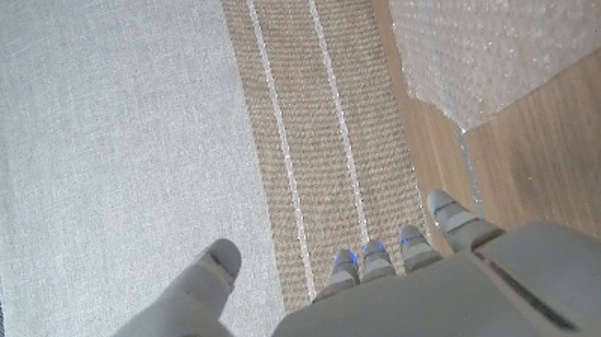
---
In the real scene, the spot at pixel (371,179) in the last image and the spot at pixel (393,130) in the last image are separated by 0.09 m, point to point.
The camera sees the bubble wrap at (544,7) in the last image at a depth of 0.13 m.
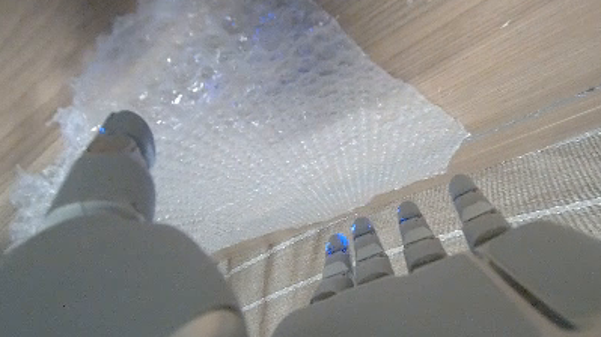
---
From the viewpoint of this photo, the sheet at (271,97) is 0.20 m away.
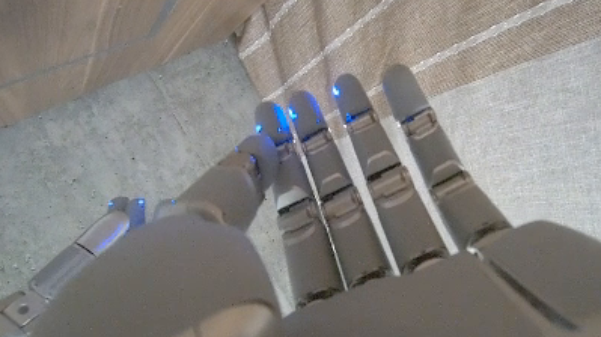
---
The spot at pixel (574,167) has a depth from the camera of 0.44 m.
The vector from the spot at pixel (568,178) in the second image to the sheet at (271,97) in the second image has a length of 0.59 m.
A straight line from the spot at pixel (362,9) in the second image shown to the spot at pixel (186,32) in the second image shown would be 0.07 m long.
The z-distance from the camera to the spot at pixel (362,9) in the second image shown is 0.15 m.
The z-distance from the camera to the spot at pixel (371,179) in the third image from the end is 0.57 m.
